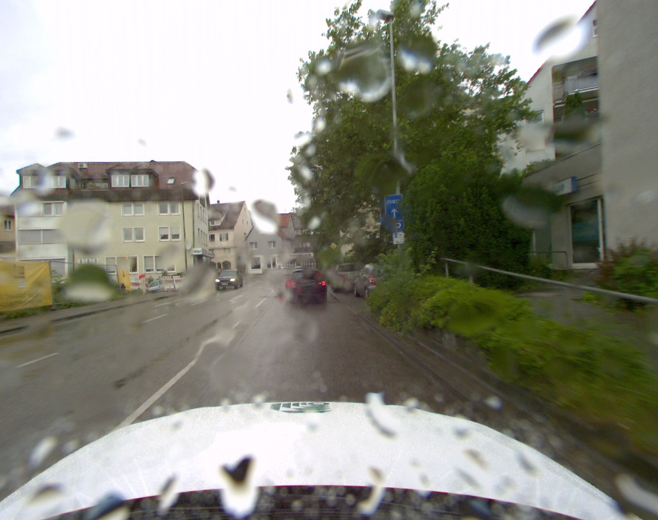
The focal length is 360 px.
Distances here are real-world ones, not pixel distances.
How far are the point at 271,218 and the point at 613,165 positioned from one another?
67415mm

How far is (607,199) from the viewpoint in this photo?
8.25 metres

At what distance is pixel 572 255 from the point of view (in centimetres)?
1598

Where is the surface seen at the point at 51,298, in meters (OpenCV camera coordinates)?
(-11.54, 1.58, 13.93)

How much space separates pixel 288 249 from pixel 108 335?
64091 mm

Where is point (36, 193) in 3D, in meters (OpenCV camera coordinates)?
(-30.06, -6.74, 34.39)

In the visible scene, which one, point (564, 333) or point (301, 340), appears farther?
point (301, 340)

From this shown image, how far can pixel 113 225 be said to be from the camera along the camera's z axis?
36.1m

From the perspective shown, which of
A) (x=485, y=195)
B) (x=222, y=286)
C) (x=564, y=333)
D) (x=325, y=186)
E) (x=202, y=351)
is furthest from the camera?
(x=222, y=286)

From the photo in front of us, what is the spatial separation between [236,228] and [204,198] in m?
27.2

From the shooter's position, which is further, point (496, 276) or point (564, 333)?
point (496, 276)

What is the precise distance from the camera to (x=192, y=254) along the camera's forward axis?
122 ft

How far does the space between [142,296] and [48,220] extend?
22434 millimetres

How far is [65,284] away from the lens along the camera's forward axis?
17066mm

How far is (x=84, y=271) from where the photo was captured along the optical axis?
3533 centimetres

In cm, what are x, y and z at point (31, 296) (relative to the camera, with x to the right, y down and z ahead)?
(-1144, 138, 1283)

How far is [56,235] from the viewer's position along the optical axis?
3441cm

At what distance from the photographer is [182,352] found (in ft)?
21.0

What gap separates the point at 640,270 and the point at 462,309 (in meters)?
3.35

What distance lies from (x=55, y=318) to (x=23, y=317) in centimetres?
163

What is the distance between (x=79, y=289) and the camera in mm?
17829

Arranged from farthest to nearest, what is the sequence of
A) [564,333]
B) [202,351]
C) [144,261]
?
1. [144,261]
2. [202,351]
3. [564,333]
